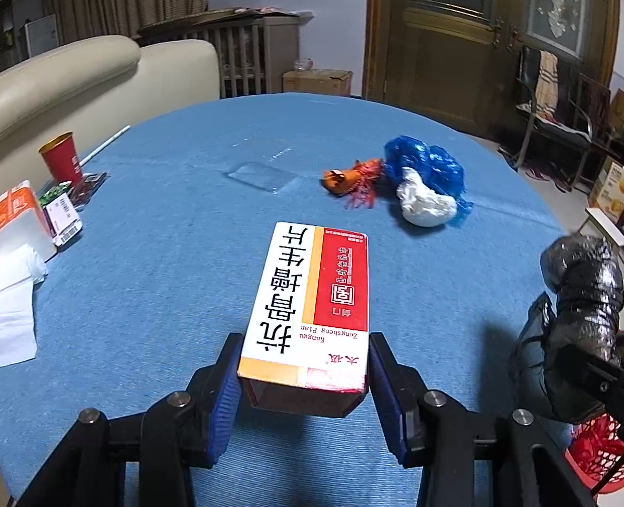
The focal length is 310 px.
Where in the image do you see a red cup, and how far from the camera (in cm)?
[62,158], 34.4 cm

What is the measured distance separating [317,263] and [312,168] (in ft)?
0.926

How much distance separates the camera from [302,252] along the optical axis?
13.3 centimetres

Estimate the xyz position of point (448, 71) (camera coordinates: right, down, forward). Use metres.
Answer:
(1.082, -1.438, 1.951)

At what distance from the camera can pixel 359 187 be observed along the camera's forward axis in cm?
33.5

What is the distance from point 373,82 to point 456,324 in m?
2.463

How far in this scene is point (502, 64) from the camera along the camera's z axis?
1.735m

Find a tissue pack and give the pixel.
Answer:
(14,223)

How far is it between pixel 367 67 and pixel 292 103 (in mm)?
1932

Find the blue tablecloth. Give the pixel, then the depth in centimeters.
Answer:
[152, 268], 25.4 centimeters

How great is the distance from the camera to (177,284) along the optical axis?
24.2cm

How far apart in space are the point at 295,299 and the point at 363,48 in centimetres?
253.7

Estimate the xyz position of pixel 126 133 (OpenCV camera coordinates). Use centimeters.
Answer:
(-39.6, -26.2, 54.1)

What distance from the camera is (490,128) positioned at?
2.136 m

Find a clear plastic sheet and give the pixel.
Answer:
(263,175)

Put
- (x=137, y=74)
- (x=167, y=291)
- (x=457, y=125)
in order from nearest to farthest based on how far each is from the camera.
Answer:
(x=167, y=291) → (x=137, y=74) → (x=457, y=125)

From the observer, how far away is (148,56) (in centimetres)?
58.3

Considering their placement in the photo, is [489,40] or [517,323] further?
[489,40]

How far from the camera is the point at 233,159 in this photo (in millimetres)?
409

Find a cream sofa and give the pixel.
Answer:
(37, 88)

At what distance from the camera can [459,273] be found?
25.6 cm

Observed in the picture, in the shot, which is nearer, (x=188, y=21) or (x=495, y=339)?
(x=495, y=339)
